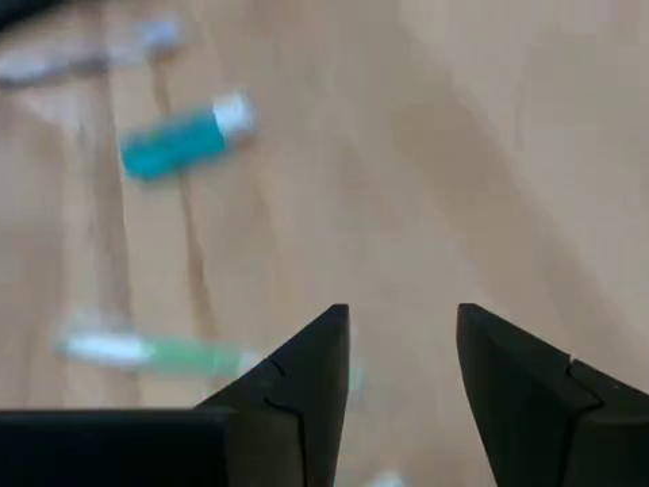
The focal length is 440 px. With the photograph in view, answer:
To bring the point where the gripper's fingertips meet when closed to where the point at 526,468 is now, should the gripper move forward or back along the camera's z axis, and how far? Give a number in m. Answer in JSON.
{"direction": "back", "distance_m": 0.039}

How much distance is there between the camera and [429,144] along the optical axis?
26.3 cm

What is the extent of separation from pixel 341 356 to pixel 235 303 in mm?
172

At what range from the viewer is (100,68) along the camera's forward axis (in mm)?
393

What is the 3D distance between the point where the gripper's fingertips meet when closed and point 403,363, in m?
0.11

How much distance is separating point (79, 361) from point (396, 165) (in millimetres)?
216

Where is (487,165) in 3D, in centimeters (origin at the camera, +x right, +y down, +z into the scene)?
(9.4, -4.5, 24.5)

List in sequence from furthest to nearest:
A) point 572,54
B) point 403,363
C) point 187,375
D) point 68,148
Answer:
1. point 68,148
2. point 572,54
3. point 187,375
4. point 403,363

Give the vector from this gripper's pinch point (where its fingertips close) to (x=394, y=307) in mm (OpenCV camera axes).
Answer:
(17, 14, 115)

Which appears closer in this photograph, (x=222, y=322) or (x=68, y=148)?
(x=222, y=322)

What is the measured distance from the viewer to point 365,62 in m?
0.31

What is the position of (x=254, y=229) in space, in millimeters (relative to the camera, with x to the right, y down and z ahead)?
(-41, -9, 269)

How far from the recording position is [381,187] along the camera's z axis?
25.8cm

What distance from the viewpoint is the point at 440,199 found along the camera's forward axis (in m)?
0.24

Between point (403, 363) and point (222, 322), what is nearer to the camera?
point (403, 363)

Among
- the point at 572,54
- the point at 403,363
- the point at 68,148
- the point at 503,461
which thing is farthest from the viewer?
the point at 68,148

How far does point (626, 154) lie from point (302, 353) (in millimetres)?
235

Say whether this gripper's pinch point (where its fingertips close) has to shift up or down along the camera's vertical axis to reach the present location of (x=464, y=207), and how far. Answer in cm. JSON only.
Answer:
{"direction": "up", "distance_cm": 3.9}

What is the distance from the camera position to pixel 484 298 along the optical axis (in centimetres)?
21.2

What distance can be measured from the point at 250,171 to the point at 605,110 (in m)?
0.22

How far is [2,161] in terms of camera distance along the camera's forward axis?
0.36 m

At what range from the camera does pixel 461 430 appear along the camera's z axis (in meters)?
0.19

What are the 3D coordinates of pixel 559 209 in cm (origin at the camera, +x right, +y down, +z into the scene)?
(12.4, -1.8, 22.2)

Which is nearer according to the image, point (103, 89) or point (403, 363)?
point (403, 363)

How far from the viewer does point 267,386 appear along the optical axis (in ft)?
0.21

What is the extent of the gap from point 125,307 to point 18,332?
0.07 metres

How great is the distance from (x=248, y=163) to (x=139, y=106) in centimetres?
12.3
